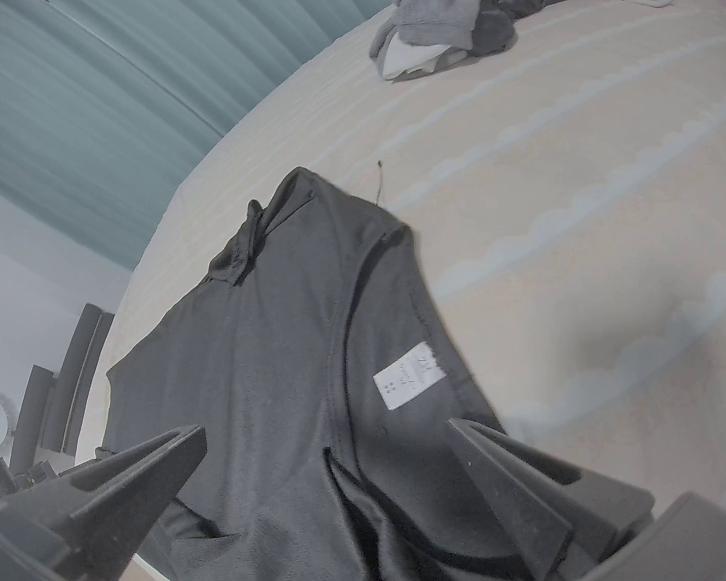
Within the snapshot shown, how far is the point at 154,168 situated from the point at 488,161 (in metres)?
1.900

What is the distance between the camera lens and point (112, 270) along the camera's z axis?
1707 millimetres

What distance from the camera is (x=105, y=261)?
5.425 ft

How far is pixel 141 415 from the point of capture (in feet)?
0.819

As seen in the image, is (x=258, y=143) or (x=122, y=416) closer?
(x=122, y=416)

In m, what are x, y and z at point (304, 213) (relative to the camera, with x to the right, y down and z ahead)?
(-0.054, -0.074, 0.241)

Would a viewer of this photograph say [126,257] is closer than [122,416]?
No

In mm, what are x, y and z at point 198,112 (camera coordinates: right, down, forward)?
(-858, -992, 1092)

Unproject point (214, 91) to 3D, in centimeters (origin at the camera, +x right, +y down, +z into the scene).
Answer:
(-73.6, -106.2, 103.4)

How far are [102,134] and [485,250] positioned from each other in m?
2.022

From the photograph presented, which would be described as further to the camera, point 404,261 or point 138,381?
point 138,381

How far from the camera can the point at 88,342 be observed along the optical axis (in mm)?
1310

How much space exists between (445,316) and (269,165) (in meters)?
0.379

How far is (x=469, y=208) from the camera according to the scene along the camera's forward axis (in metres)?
0.154

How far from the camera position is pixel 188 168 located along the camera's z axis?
1328 millimetres

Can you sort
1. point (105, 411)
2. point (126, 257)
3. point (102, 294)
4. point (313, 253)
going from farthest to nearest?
point (126, 257), point (102, 294), point (105, 411), point (313, 253)

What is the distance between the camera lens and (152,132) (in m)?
1.077

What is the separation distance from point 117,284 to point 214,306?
2.495 m

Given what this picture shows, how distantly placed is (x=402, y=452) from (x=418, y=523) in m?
0.033

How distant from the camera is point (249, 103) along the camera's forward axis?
3.746 ft

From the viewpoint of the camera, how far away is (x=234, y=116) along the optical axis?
3.845 feet

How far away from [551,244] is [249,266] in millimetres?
249

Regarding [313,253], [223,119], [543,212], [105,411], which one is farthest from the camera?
[223,119]
